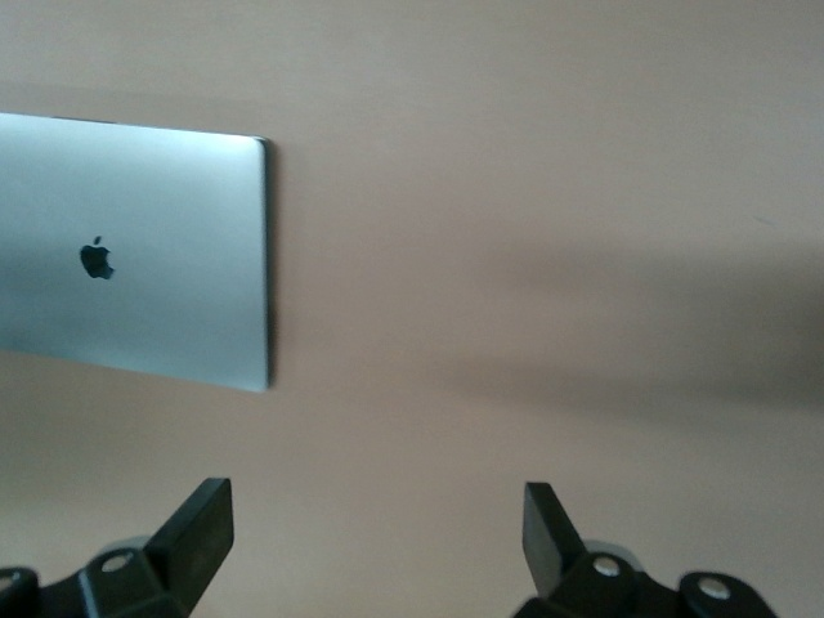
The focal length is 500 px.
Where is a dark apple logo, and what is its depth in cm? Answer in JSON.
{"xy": [93, 256], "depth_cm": 41.9}
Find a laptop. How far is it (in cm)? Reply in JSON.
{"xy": [133, 225], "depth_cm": 40.4}
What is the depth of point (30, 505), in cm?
53.0
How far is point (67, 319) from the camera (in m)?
0.44
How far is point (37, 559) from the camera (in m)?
0.55
